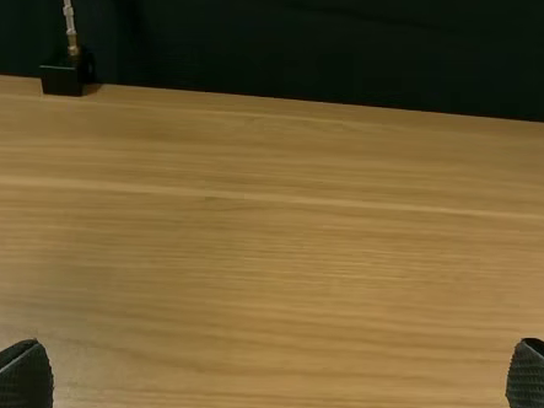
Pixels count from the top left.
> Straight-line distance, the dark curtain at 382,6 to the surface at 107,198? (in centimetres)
around 44.7 centimetres
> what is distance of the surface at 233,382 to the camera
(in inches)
around 10.5 inches
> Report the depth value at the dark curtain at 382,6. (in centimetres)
around 62.7 centimetres
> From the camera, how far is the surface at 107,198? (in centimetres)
around 40.0 centimetres
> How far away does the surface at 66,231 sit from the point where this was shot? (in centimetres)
around 36.0 centimetres
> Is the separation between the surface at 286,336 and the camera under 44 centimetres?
yes
